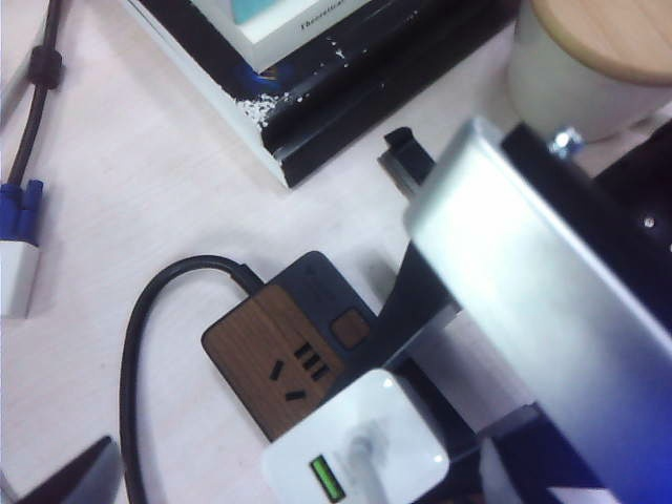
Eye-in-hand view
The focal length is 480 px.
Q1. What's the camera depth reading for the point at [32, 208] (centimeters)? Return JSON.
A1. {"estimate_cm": 26.1}

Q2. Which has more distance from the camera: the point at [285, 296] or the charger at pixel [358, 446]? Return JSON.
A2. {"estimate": "point at [285, 296]"}

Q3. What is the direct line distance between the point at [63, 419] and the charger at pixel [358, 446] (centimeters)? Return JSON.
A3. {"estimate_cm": 17.8}

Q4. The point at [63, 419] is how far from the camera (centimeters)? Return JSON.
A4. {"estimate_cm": 23.9}

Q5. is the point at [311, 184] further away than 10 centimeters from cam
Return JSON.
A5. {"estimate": true}

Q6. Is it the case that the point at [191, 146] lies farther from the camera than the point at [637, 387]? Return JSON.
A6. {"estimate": true}

